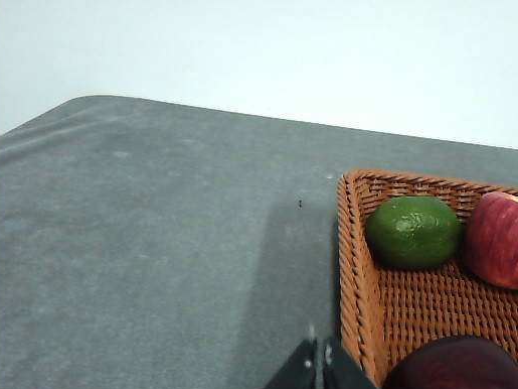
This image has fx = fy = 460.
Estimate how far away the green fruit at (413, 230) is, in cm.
36.3
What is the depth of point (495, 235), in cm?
33.6
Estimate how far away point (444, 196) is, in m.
0.409
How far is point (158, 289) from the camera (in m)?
0.328
